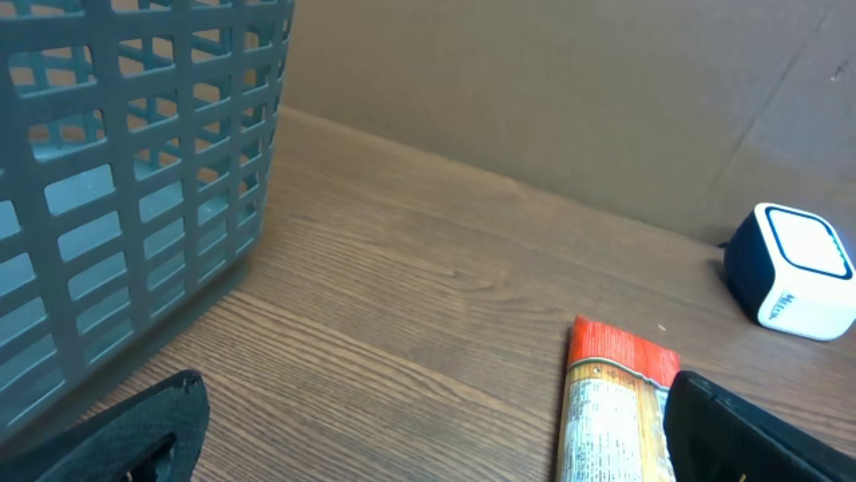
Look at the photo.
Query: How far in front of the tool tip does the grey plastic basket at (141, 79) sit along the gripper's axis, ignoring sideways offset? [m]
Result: 0.11 meters
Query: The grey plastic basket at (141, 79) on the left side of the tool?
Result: Yes
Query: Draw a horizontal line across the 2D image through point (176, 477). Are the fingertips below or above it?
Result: Above
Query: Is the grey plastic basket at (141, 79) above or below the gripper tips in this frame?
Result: Above
